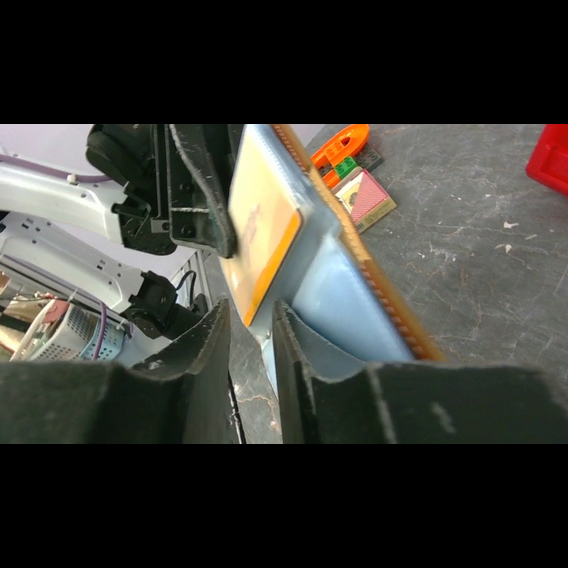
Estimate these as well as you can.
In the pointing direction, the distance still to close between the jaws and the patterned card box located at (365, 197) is two hundred fifty-seven millimetres.
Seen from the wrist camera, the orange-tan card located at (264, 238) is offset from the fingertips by six millimetres to the right.
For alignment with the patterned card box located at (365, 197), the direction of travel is right.
